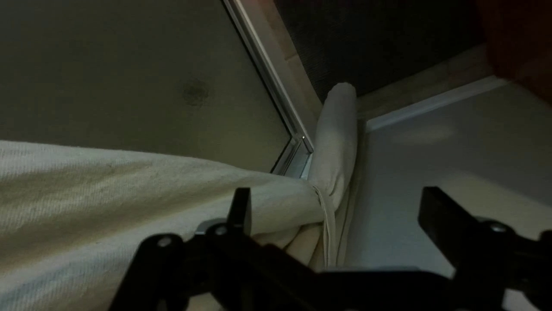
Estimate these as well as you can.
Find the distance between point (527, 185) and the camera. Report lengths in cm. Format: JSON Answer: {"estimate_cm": 59.2}
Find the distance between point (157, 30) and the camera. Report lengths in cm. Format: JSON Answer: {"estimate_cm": 69.6}
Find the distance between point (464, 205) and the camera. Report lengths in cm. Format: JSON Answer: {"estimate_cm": 62.3}
